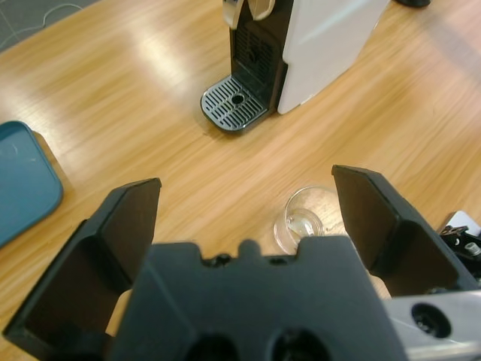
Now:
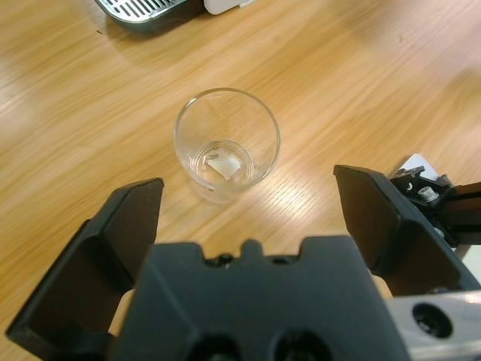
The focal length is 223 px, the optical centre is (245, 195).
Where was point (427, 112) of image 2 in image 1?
[465, 172]
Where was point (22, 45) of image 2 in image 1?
[154, 146]
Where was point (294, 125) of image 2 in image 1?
hidden
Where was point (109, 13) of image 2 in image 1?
[216, 125]
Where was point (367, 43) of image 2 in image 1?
[406, 118]
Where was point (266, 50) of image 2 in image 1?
[323, 134]
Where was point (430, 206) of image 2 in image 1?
[475, 260]
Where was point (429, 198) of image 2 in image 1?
[475, 252]
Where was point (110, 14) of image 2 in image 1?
[217, 125]
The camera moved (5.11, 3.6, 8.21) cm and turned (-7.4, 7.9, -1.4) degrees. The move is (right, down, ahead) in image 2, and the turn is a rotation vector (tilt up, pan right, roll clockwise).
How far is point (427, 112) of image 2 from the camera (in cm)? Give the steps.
Match in image 1: (465, 172)
Lens distortion: small
Corrected for the turn = (465, 172) rotated by (7.4, -7.9, 1.4) degrees = (415, 151)
Parallax in y = 151 - 112 = 39 px
Pixels from centre = 151 - 195 = -44 px
Depth = (focal length × move down - pixels from centre × move ahead) / parallax = (223 × 3.6 - (-44) × 8.21) / 39 = (802.8 - (-361.24)) / 39 = 1164.04 / 39 = 29.8 cm
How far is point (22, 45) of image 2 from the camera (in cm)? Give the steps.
Match in image 1: (154, 146)
Lens distortion: too large to triangulate
Estimated depth ≈ 21.5 cm
